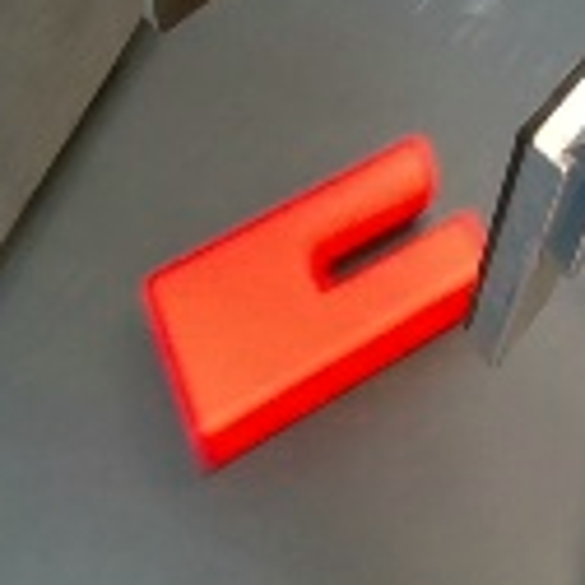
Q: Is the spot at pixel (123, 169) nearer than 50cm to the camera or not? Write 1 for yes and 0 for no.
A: 1
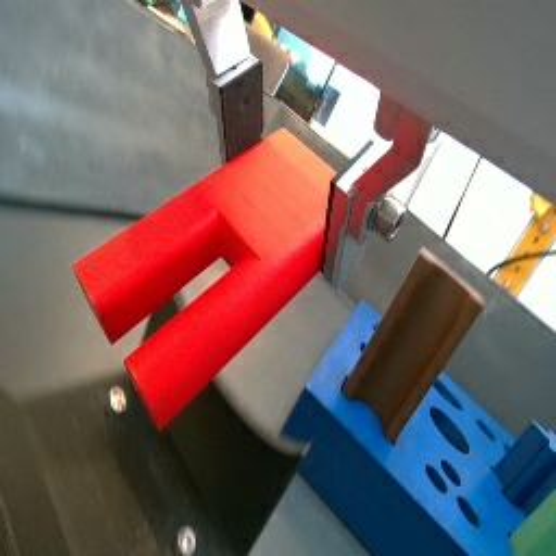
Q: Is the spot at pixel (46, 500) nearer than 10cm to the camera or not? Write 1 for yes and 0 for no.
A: 0
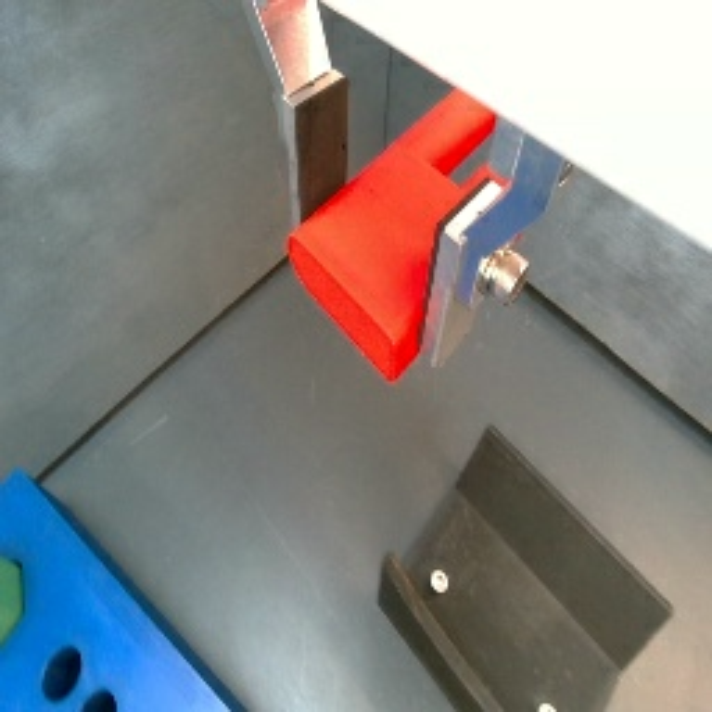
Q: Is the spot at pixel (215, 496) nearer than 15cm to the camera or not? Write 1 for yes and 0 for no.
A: 0
